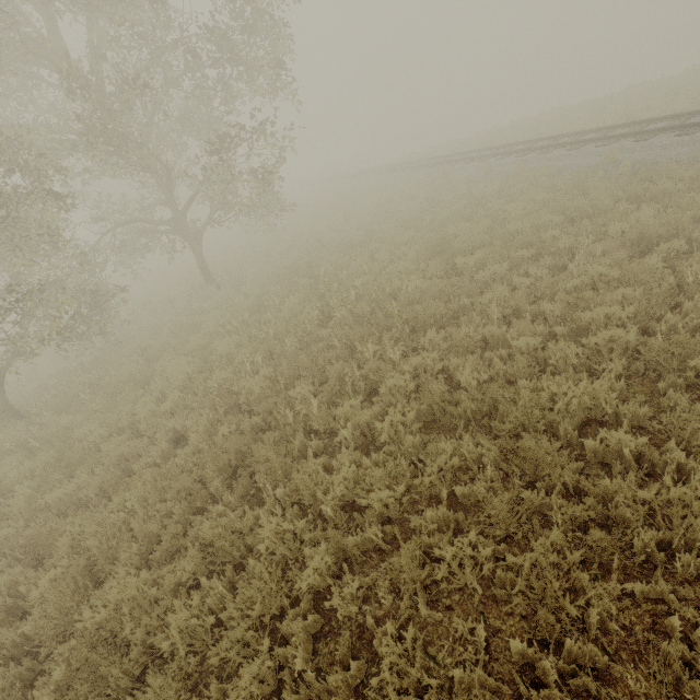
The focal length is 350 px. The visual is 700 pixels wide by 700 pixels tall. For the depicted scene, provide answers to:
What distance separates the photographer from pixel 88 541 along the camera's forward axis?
4.74 metres

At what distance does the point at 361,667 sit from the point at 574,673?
5.54ft

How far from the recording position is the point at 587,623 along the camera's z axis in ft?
9.32

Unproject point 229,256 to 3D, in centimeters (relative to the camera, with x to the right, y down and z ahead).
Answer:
(-713, -552, 2066)

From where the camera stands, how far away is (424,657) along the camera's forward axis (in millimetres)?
2902

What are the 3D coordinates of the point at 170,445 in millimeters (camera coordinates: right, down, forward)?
(-3504, 1864, 6816)

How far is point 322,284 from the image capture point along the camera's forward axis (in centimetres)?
1046

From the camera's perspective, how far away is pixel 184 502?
5176 millimetres

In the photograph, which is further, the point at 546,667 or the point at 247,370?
the point at 247,370

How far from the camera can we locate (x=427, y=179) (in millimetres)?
19797

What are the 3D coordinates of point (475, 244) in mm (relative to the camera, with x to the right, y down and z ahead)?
(3483, -2936, 9734)

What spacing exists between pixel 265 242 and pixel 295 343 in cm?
1418

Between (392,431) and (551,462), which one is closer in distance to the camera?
(551,462)

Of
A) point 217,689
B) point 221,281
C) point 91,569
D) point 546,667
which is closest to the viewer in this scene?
point 546,667

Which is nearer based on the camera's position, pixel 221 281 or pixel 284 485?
pixel 284 485

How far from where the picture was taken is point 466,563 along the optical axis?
330 cm

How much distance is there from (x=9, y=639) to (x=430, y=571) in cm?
529

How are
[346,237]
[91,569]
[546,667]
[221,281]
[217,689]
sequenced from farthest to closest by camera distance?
[221,281] → [346,237] → [91,569] → [217,689] → [546,667]

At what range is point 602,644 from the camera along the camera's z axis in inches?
110

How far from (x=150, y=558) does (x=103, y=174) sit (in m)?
11.3

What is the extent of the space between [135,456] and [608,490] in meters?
7.61
